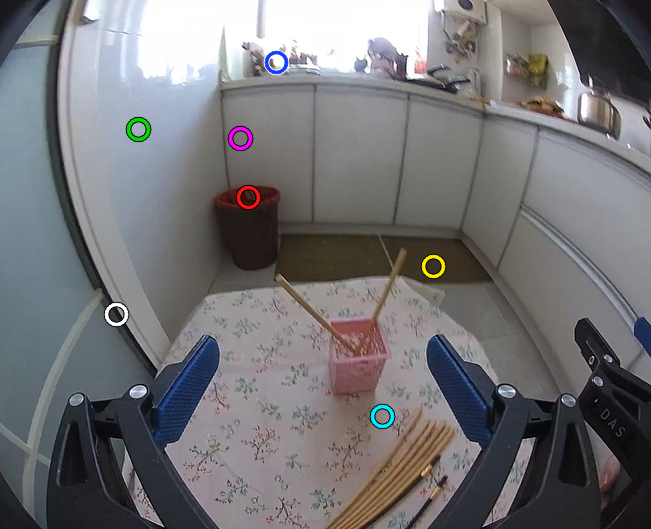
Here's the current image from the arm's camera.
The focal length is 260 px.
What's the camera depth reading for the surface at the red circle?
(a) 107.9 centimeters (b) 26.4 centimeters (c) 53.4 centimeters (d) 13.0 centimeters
(a) 107.9 centimeters
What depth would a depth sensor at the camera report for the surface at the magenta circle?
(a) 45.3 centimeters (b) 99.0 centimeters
(b) 99.0 centimeters
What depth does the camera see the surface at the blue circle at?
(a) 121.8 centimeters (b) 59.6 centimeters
(a) 121.8 centimeters
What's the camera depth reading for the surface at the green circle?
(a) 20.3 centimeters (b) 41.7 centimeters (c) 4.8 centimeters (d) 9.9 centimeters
(b) 41.7 centimeters
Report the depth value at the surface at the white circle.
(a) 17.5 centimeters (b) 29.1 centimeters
(b) 29.1 centimeters
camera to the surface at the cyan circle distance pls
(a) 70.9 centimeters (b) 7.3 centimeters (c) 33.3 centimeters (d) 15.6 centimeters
(c) 33.3 centimeters
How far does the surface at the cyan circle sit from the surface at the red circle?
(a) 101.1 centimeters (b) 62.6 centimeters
(a) 101.1 centimeters
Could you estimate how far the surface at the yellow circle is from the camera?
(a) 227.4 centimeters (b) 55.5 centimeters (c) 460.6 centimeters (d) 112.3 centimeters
(d) 112.3 centimeters
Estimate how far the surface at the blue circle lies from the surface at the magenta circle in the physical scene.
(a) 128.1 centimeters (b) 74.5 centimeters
(b) 74.5 centimeters
